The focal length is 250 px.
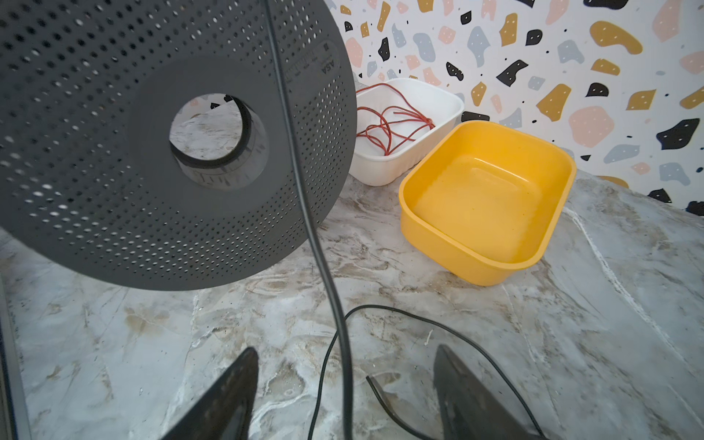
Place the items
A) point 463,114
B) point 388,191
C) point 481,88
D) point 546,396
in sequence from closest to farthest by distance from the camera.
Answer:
point 546,396 → point 388,191 → point 481,88 → point 463,114

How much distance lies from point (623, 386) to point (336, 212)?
347 mm

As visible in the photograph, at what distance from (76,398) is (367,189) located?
0.395m

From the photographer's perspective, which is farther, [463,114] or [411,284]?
[463,114]

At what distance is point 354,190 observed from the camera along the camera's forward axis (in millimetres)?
401

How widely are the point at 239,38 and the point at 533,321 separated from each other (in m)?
0.354

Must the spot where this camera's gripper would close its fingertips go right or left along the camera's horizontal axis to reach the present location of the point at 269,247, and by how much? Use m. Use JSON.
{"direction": "left", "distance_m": 0.060}

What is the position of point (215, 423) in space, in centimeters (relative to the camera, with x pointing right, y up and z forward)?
(-3.4, -5.0, 6.4)

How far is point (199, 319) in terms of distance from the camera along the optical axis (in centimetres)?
28.2

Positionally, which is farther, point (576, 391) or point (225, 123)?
point (225, 123)

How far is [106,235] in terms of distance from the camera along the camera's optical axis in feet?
0.434

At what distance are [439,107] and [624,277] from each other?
355mm

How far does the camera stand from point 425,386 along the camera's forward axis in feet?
0.778

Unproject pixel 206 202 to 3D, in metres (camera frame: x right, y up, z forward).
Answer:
(-0.087, 0.009, 0.154)

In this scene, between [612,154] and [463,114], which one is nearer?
[612,154]

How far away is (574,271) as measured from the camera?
30.6cm

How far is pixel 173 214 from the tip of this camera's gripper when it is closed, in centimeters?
12.5

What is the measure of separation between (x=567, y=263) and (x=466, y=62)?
366mm

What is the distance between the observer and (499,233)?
33.9 cm

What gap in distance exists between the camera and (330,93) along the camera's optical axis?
0.171 meters

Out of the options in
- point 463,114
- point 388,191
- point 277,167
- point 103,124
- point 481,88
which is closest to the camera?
point 103,124

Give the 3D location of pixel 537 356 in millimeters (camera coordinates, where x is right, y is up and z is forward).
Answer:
(193, -132, 250)

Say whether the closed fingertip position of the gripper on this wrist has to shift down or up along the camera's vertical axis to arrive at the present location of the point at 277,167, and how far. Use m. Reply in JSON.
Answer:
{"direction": "up", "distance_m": 0.083}

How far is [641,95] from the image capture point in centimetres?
34.6

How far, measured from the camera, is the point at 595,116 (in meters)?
0.388

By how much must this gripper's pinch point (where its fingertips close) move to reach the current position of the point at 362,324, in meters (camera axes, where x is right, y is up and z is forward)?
(0.019, -0.060, 0.179)

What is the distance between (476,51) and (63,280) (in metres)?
0.707
